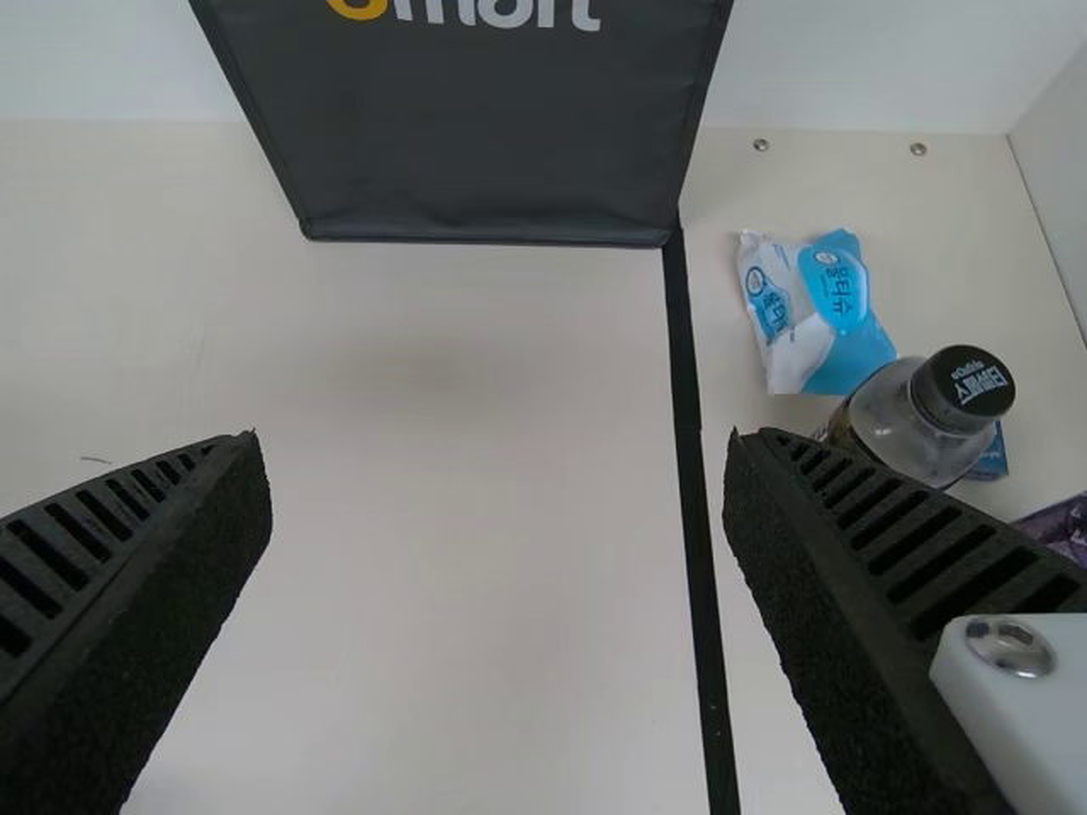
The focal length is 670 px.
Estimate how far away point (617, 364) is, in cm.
49.5
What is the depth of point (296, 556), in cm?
43.2
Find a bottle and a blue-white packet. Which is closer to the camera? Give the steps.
Bottle: pixel (923, 416), depth ≈ 31.8 cm
Blue-white packet: pixel (821, 338), depth ≈ 44.1 cm
Compare the depths: 31.8 < 44.1
Answer: bottle
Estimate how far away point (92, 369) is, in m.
0.487
